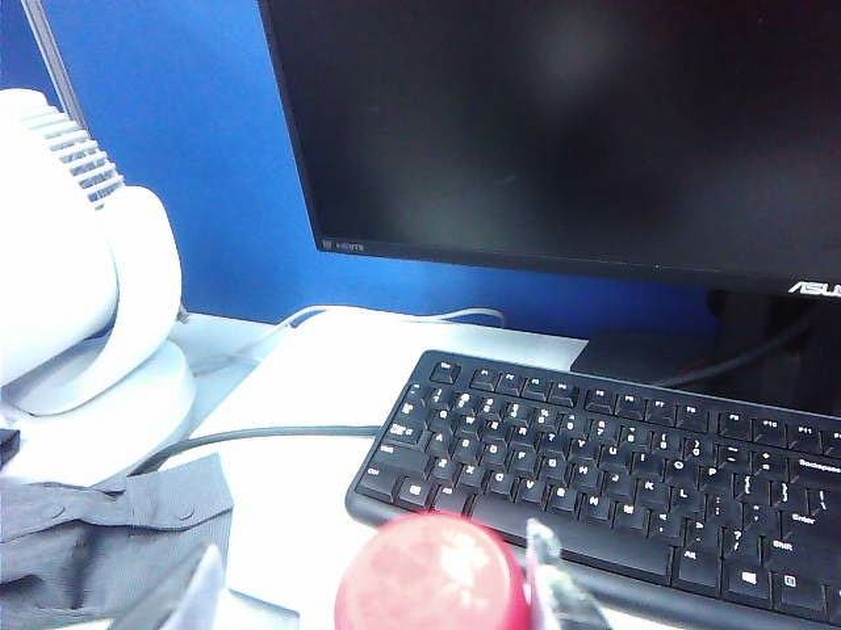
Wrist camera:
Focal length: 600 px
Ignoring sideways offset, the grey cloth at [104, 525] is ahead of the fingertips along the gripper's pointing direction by 18 centimetres.
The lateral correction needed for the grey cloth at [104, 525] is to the left.
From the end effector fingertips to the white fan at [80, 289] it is 42 centimetres.
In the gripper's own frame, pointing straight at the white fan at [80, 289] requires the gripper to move down.
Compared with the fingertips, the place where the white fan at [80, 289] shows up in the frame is higher.
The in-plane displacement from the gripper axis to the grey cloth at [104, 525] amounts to 19 centimetres left and 22 centimetres down.
